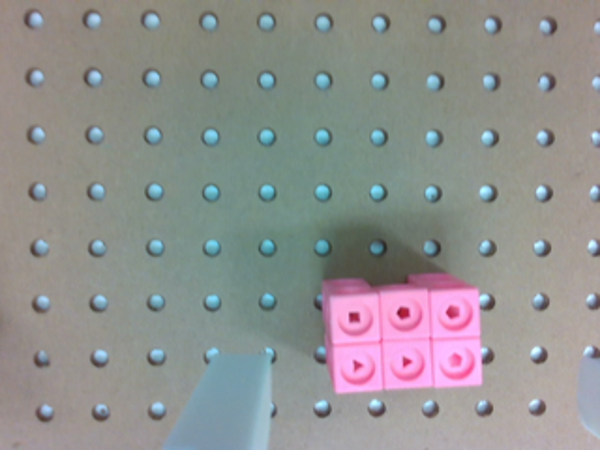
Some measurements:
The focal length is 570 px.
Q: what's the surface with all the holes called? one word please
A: pegboard
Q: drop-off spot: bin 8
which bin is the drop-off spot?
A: the drop-off spot is bin 8.
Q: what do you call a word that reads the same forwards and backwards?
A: a palindrome
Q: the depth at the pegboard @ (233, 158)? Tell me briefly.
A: Its depth is about 0.259 m.
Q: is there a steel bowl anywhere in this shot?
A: no, there's no bowl
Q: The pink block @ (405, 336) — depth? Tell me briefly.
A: Close to 0.227 m.
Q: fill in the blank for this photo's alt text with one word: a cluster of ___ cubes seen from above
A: pink
